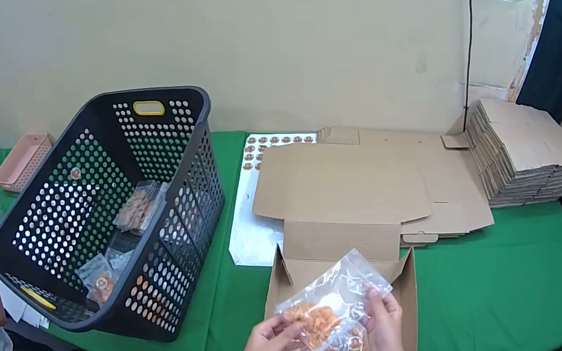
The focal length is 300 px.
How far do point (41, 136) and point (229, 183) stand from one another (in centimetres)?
112.2

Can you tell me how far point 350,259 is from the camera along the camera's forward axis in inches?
19.18

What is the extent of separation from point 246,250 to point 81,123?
0.58m

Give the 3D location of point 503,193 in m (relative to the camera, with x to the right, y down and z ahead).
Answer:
(0.682, 0.062, 0.742)

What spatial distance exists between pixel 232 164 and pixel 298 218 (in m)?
0.30

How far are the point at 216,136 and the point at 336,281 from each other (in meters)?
0.70

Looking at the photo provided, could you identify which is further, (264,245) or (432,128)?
(432,128)

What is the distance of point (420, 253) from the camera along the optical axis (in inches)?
27.78

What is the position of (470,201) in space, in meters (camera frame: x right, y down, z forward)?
(0.576, 0.085, 0.786)

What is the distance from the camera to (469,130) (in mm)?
935

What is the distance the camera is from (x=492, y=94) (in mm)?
840

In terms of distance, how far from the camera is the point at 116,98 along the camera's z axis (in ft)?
2.38

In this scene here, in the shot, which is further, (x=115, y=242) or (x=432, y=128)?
(x=432, y=128)

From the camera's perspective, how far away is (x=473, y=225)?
728 millimetres

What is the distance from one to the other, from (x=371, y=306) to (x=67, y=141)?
818 millimetres

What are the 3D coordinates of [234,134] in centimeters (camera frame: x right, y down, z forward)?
(-16.3, -14.2, 103.6)

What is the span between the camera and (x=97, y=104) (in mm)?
714

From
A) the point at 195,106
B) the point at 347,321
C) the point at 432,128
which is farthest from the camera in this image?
the point at 432,128

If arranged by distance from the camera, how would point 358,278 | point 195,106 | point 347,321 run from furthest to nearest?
point 195,106, point 358,278, point 347,321

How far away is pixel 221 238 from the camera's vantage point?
794 mm

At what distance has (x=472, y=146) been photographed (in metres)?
0.93

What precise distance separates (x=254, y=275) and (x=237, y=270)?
0.181 ft

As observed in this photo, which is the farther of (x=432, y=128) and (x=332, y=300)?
(x=432, y=128)
